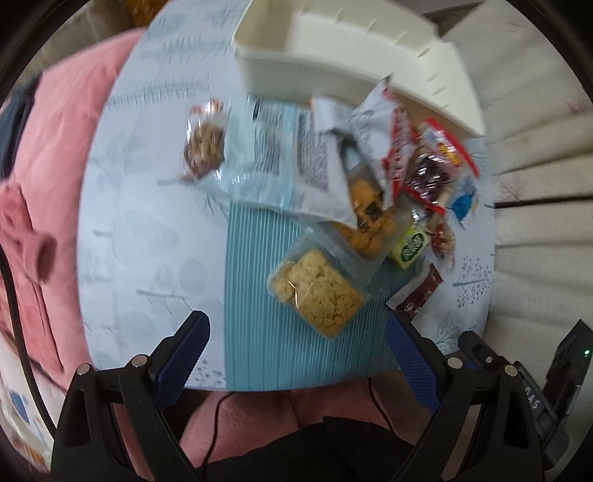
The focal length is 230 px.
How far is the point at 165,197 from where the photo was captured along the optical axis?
0.666 ft

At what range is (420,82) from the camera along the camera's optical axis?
257 mm

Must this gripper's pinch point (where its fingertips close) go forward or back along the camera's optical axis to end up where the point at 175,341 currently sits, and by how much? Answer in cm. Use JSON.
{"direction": "back", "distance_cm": 5.1}

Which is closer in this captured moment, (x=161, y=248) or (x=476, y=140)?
(x=161, y=248)

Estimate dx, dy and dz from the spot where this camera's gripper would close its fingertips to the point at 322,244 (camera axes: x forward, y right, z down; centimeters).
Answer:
(8.2, 2.5, -4.0)

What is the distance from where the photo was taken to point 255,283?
0.735 feet

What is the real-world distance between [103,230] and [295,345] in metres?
0.253

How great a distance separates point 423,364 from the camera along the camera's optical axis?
0.228 ft

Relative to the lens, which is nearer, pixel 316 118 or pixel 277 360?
pixel 316 118

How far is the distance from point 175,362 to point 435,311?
323 mm

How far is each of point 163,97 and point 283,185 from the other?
20.5 centimetres

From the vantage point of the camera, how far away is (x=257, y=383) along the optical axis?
0.745 feet

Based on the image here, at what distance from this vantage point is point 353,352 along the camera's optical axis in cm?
25.0

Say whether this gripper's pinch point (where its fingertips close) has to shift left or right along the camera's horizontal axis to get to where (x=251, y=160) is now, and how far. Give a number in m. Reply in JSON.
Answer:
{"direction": "left", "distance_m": 0.032}

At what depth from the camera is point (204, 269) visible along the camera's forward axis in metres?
0.214

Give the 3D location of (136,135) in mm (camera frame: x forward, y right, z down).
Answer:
(191, -183, -132)

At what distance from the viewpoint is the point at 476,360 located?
12.8cm

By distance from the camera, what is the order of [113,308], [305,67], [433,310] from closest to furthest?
[305,67] → [113,308] → [433,310]

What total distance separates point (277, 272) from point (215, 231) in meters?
0.074

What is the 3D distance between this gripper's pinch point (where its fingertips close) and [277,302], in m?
0.101

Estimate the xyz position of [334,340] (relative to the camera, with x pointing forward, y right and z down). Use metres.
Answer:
(0.242, 0.044, 0.101)

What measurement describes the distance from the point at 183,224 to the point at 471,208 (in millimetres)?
407

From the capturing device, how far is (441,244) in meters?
0.240

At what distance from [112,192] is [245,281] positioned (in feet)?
0.609

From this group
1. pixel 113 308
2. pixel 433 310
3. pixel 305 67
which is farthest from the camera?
pixel 433 310

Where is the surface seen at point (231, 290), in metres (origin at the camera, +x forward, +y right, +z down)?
(0.220, -0.063, 0.039)

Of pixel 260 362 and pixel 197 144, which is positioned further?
pixel 260 362
